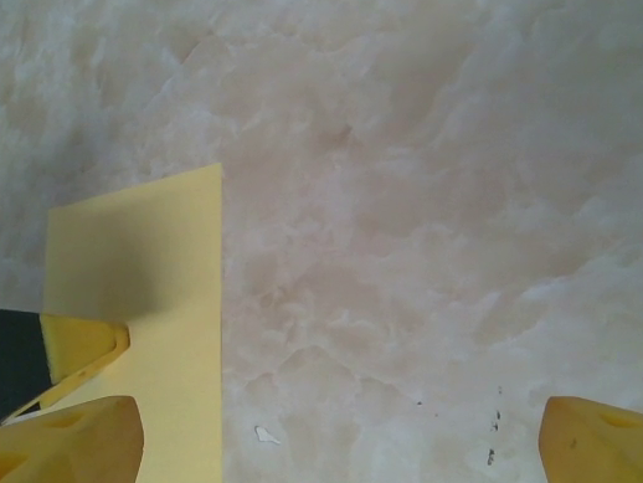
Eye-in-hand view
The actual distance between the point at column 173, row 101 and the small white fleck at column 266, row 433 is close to 21.2 cm.
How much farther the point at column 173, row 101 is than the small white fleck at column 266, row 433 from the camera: 7.2 cm.
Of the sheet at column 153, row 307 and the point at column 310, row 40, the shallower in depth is the point at column 310, row 40.
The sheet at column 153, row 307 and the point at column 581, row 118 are 25.5 cm apart.
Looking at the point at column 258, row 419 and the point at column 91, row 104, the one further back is the point at column 91, row 104.
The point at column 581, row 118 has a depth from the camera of 17.6 cm.
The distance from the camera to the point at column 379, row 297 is 21.8 cm.
